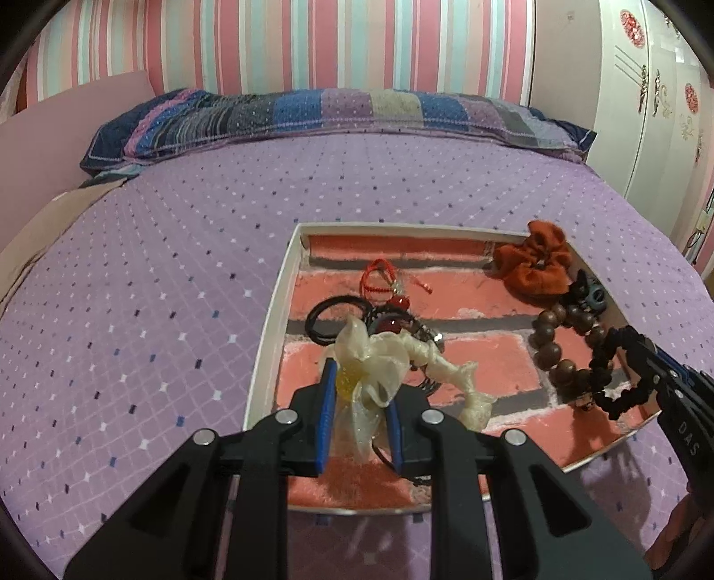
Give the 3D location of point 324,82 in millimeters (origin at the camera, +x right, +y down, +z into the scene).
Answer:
(-175, -1118, 1142)

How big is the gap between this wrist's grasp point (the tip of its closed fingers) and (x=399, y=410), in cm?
5.1

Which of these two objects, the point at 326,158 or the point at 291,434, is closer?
the point at 291,434

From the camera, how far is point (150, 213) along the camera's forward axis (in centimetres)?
40.0

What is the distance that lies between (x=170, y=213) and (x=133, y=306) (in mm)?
244

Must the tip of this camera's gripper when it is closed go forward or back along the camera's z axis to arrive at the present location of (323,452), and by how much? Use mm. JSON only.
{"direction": "back", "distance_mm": 65}

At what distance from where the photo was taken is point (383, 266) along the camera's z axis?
263 millimetres

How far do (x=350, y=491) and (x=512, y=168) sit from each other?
0.758m

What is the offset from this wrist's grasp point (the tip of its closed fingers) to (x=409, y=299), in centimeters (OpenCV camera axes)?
(4.6, -2.9, 10.9)

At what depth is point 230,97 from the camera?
40.03 inches

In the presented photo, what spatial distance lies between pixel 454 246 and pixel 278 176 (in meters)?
0.361

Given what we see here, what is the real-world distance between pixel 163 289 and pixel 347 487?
0.881 feet

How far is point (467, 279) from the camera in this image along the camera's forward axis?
261mm

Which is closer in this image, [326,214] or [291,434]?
[291,434]

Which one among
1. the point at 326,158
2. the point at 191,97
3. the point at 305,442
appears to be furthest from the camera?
the point at 191,97

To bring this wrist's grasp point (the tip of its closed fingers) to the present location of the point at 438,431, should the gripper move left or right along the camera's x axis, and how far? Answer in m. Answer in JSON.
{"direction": "right", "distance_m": 0.023}

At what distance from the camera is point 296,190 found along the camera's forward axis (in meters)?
0.413

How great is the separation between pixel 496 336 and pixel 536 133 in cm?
108.8

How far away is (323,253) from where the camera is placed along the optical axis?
11.06 inches

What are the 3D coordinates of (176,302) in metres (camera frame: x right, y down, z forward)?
(-0.185, 0.009, 0.236)

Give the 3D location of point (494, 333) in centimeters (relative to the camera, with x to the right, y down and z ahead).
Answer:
(11.6, 3.4, 21.2)

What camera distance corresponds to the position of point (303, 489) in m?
0.126

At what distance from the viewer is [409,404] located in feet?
0.278

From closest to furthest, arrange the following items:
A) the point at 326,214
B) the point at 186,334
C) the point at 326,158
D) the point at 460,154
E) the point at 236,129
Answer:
1. the point at 186,334
2. the point at 326,214
3. the point at 326,158
4. the point at 460,154
5. the point at 236,129

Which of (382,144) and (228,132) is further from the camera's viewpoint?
(228,132)

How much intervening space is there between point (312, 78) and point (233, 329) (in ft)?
4.878

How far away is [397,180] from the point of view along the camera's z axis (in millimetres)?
444
